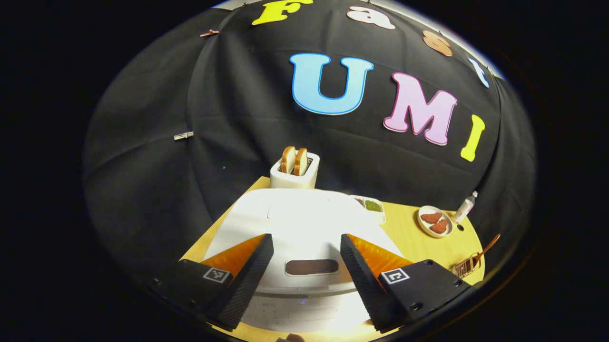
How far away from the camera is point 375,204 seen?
0.54 m

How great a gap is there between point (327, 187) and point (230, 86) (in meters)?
0.69

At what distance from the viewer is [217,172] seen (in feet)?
2.29

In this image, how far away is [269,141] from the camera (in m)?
0.62

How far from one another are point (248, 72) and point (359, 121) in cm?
52.1

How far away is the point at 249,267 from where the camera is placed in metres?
0.09

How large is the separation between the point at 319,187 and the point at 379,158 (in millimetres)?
310

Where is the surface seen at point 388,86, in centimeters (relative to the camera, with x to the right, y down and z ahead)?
(31.6, -37.2, 41.6)

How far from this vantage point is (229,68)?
1.484 feet

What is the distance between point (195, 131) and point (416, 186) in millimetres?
1097

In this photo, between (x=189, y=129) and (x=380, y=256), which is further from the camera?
(x=189, y=129)

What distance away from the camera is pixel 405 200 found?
625mm

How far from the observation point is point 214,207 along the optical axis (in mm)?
726

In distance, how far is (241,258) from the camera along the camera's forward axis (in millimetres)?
99

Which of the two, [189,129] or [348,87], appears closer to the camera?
[348,87]

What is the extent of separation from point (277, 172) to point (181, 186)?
55.6 cm

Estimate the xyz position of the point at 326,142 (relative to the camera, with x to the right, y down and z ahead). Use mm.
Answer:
(87, -141, 592)

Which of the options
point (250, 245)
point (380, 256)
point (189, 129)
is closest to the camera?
point (380, 256)

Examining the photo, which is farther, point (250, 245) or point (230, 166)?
point (230, 166)

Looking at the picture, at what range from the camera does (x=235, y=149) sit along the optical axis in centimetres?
65.2

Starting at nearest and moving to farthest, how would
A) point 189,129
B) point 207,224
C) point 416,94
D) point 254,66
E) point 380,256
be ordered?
point 380,256 → point 416,94 → point 254,66 → point 189,129 → point 207,224

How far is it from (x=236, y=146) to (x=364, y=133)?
557 mm

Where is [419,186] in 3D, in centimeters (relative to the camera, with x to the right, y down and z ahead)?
(55.8, 7.0, 57.7)
